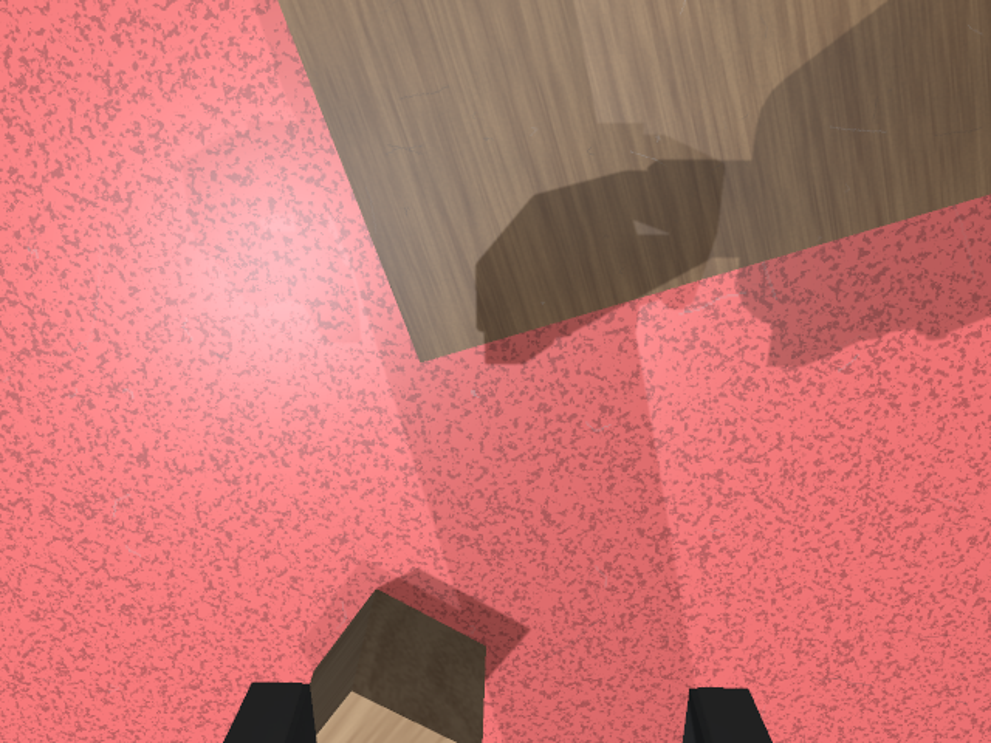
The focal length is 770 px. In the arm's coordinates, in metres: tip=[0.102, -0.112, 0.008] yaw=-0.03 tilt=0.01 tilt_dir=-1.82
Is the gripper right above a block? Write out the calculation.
Block: pixel (400, 680)
Spot straight below the gripper: (503, 425)
Error right in the picture ~ -0.028 m
Error up in the picture ~ -0.065 m
Picture right, in the arm's axes = (cos(yaw), sin(yaw)) = (cos(-0.03), sin(-0.03)) = (1.000, -0.030)
Picture up, in the arm's axes = (-sin(yaw), cos(yaw)) = (0.030, 1.000)
Move = error right * picture right + error up * picture up = -0.028 * (1.000, -0.030) + (-0.065) * (0.030, 1.000) = (-0.030, -0.064) m
Target = tip + move = (0.102, -0.112) + (-0.030, -0.064) = (0.072, -0.176) m
Distance to move = sqrt((-0.030)**2 + (-0.064)**2) = 0.071 m
Lined up (within 0.02 m)? 0.071 >= 0.02, so no
